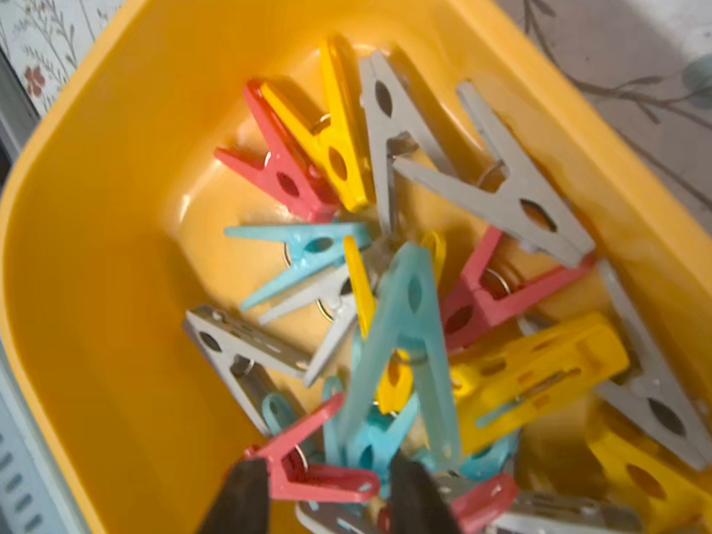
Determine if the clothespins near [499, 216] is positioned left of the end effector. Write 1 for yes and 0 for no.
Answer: 0
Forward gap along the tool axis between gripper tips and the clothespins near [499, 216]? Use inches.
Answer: About 2.4 in.
